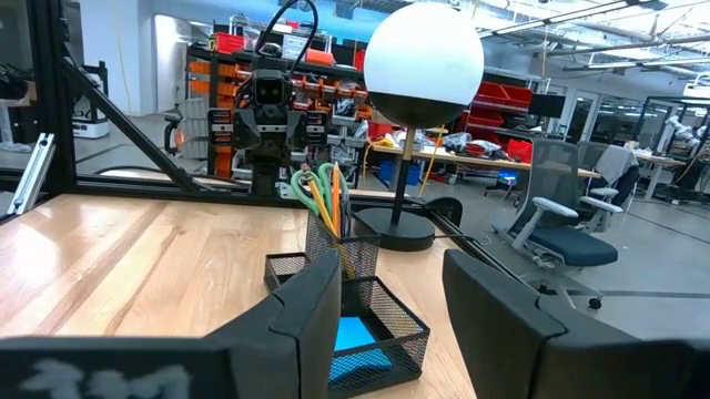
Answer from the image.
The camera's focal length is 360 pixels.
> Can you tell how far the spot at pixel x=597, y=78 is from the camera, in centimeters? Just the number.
508.2
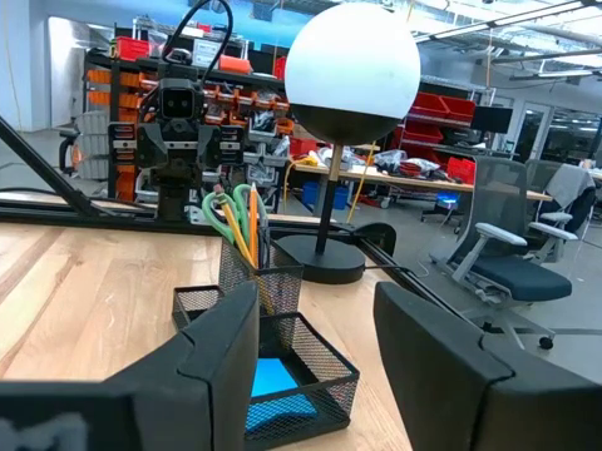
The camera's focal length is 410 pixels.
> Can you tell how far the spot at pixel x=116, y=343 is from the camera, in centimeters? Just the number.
38.9
